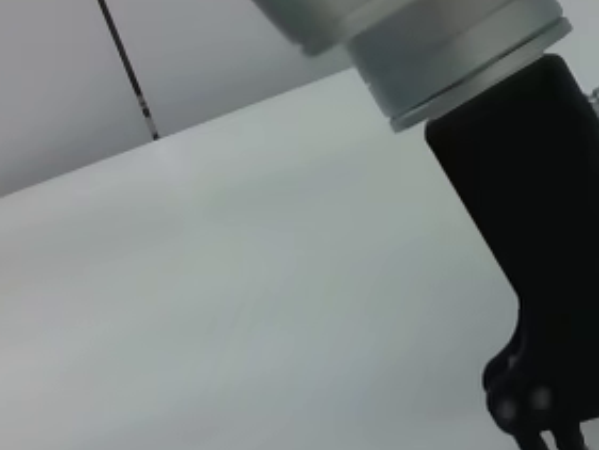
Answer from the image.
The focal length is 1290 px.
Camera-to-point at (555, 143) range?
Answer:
Approximately 12.5 inches.
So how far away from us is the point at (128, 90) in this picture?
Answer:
About 36.2 inches from the camera.
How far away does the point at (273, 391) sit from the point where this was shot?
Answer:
About 22.1 inches from the camera.
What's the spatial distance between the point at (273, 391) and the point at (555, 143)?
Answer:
~10.7 inches
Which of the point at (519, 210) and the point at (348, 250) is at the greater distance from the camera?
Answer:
That's the point at (348, 250).
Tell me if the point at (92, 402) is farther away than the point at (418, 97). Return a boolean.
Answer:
True
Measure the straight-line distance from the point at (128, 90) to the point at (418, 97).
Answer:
They're about 24.4 inches apart.
